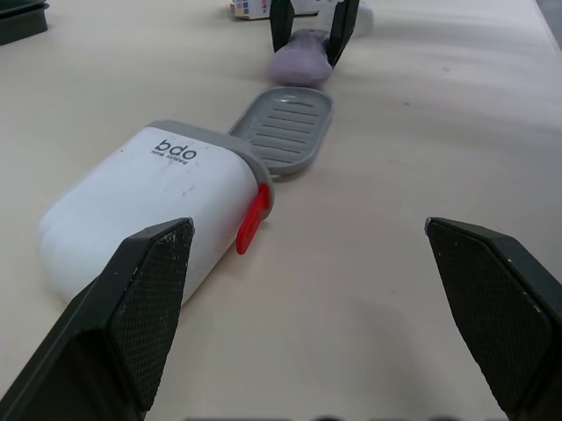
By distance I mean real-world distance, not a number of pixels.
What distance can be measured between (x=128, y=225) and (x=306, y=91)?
174 mm

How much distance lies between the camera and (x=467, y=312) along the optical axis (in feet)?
0.269

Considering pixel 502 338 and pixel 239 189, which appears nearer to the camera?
pixel 502 338

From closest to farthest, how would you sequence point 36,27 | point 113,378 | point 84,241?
1. point 113,378
2. point 84,241
3. point 36,27

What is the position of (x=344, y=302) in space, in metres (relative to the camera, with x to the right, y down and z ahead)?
(0.022, 0.033, 0.123)

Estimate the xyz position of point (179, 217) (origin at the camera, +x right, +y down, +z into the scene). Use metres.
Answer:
(-0.035, 0.002, 0.116)

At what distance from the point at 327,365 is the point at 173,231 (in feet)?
0.205

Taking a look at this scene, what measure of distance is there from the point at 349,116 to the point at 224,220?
0.135 metres

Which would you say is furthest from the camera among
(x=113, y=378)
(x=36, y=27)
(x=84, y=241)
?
(x=36, y=27)

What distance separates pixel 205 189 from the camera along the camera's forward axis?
123 mm

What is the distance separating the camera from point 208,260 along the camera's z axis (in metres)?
0.123

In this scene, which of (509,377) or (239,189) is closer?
(509,377)

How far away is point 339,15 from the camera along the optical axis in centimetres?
25.3

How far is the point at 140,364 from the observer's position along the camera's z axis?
0.213 feet

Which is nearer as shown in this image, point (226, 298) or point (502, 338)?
point (502, 338)

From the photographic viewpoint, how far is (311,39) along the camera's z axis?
0.870 feet

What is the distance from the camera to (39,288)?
5.16 inches

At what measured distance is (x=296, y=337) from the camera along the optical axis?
114 mm

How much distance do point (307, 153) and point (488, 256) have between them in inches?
5.06

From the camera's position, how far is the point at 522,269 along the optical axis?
0.067 m

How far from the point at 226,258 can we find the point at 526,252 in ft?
0.342

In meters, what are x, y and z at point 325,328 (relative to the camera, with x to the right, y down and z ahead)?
(0.014, 0.040, 0.116)
